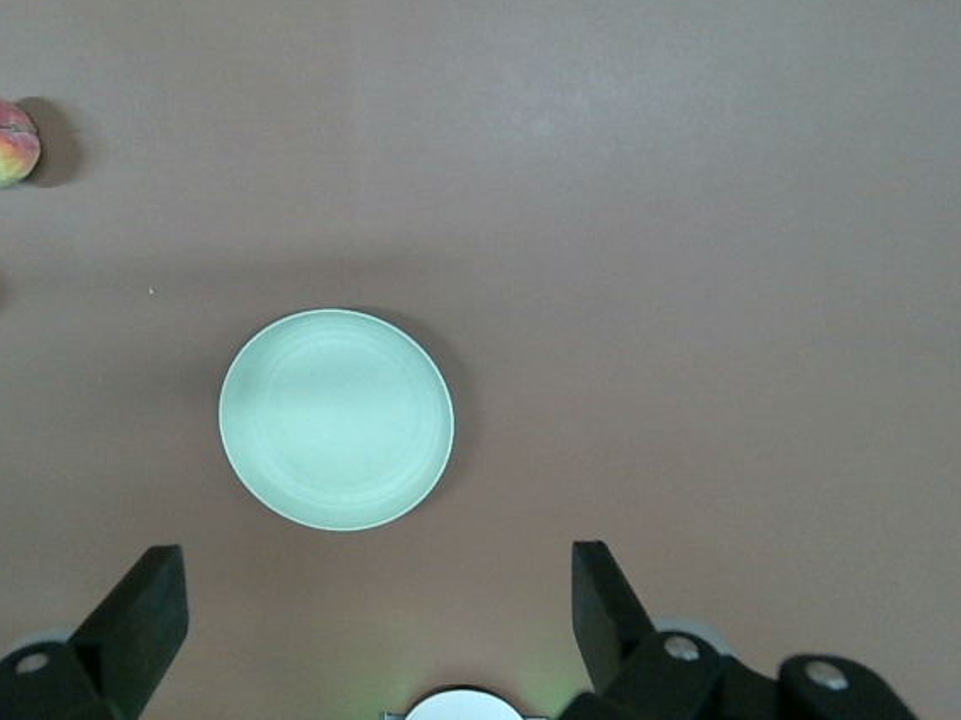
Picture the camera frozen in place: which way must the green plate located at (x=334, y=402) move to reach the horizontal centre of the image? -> right
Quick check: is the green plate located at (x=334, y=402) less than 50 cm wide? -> yes
